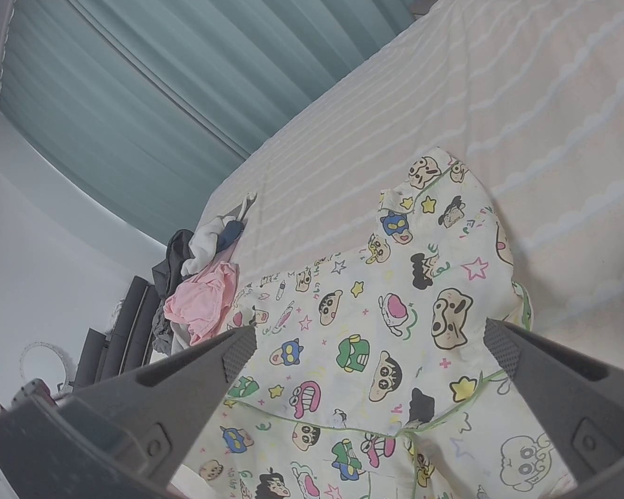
The actual distance between point (x=350, y=284) and point (x=270, y=172) is close to 68.5 centimeters.
Judging by eye, point (x=370, y=352) is 28.0 centimeters from the camera.
From the lens, point (x=149, y=101) is about 131.6 centimeters away.
The image puts point (x=166, y=161) at a depth of 171.2 centimeters.
